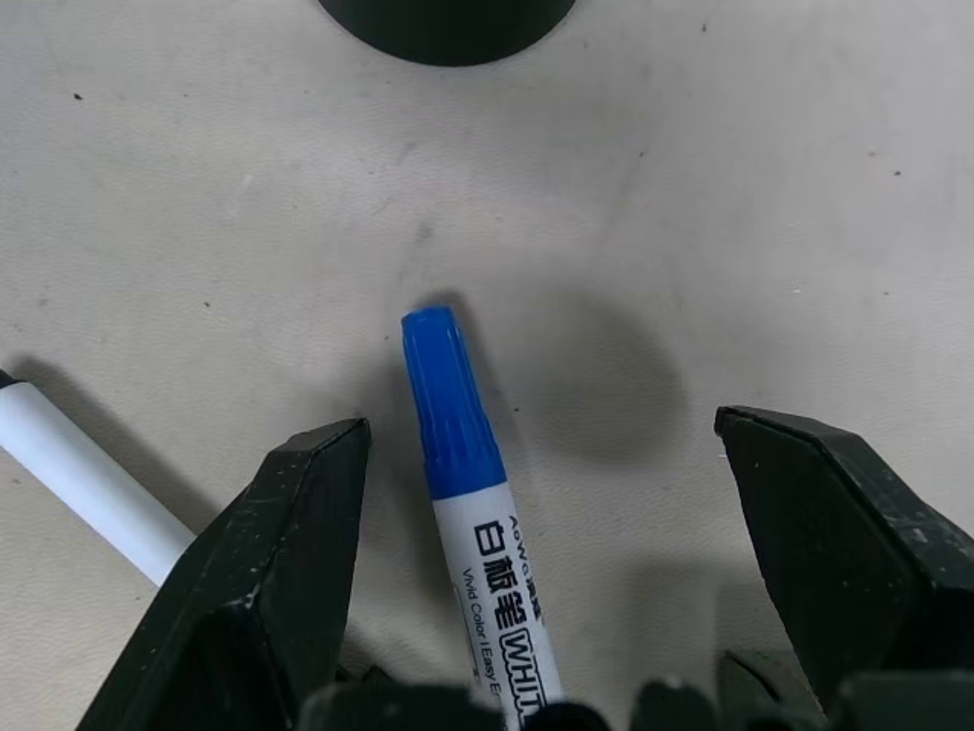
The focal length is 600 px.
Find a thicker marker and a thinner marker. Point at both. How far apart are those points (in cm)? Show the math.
Thicker marker: at (474, 523), depth ~ 10.0 cm
Thinner marker: at (82, 482), depth ~ 10.1 cm
Difference across the image ~ 6.7 cm
Depth difference = 10.1 - 10.0 = 0.1 cm
Distance = sqrt(difference across the image**2 + depth difference**2) = sqrt(6.7**2 + 0.1**2) = 6.7 cm
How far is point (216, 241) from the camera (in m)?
0.11
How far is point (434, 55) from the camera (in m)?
0.12
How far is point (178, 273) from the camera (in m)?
0.11
